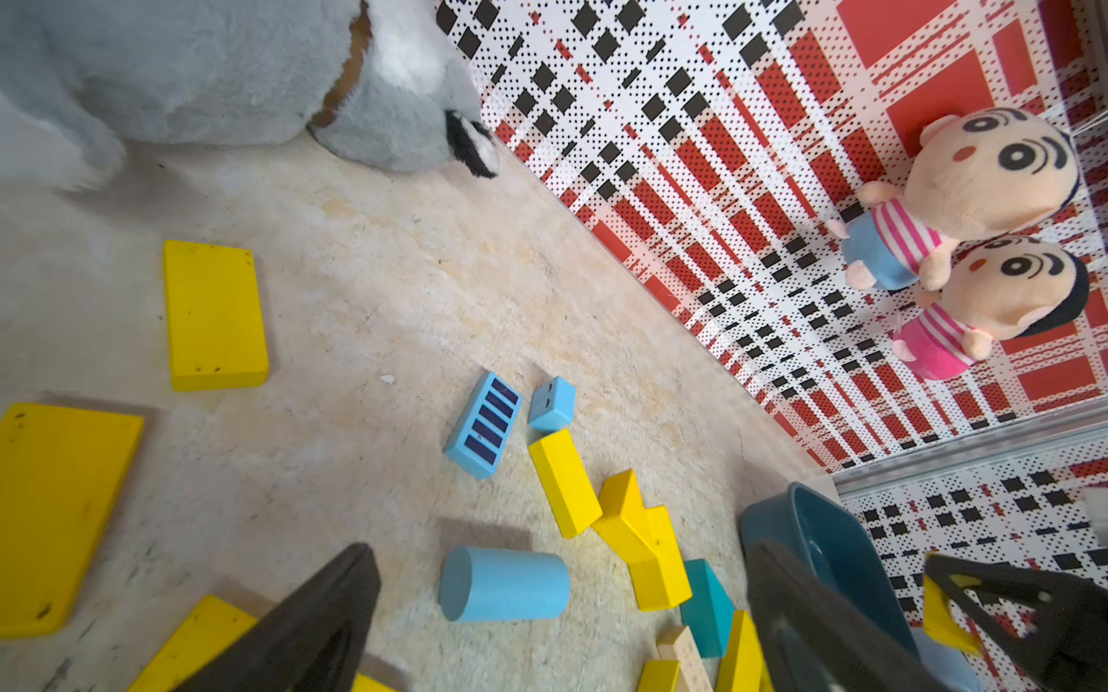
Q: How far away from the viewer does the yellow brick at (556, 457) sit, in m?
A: Approximately 0.263 m
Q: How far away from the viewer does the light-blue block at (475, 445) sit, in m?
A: Approximately 0.223 m
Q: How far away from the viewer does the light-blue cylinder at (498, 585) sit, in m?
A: Approximately 0.181 m
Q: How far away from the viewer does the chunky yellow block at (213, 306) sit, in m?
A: Approximately 0.166 m
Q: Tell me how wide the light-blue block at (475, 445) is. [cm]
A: Approximately 3.1 cm
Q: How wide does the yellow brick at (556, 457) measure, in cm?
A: Approximately 3.1 cm
